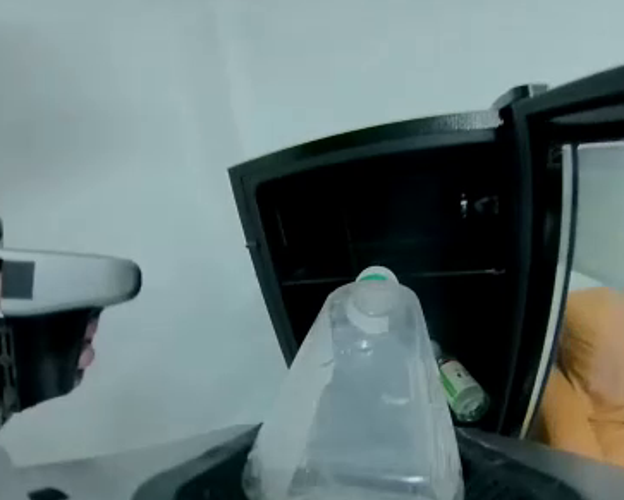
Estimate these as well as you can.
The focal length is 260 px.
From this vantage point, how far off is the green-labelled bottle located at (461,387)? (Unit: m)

0.336

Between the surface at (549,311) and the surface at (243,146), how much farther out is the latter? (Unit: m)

0.508

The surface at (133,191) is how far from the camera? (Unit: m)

0.567

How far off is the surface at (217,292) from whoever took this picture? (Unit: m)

0.742

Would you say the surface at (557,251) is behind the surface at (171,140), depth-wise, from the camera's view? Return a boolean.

false

